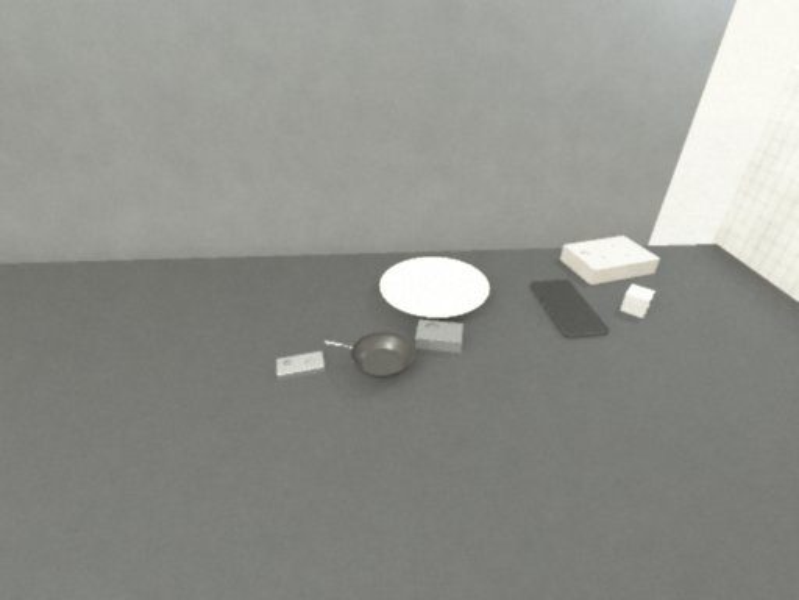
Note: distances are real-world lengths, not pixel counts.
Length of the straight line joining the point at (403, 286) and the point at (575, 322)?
Approx. 0.28m.
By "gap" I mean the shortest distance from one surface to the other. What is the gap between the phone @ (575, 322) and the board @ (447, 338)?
Approx. 0.15m.
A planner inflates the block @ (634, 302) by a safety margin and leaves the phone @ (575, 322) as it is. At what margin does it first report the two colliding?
Approx. 0.05m.
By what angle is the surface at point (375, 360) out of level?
Approx. 1 degree.
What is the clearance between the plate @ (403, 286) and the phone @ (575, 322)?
Approx. 0.08m.
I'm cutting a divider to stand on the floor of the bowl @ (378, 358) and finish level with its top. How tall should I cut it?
Approx. 0.02m.
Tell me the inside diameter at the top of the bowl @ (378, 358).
Approx. 0.08m.
